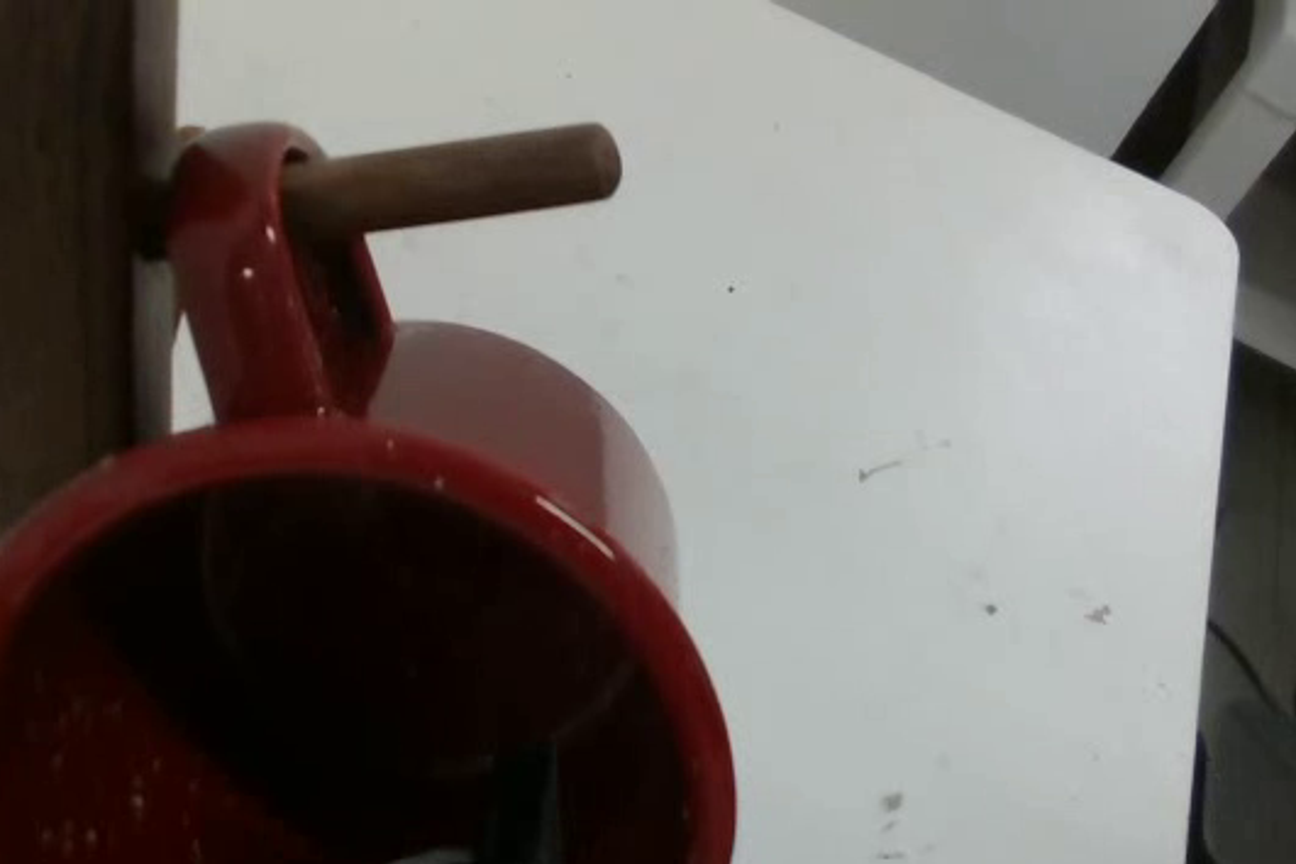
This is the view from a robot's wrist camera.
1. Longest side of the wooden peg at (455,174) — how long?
About 42 mm.
